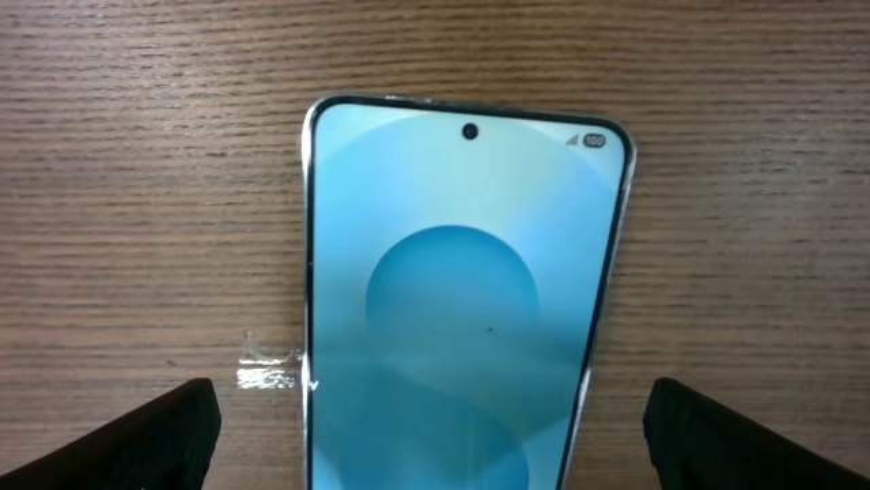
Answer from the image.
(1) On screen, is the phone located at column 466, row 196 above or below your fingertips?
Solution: above
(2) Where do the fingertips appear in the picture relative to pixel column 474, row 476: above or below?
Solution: above
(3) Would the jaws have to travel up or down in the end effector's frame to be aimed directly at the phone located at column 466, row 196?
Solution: up
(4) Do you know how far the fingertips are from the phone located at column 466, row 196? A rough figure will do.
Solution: 0.05 metres
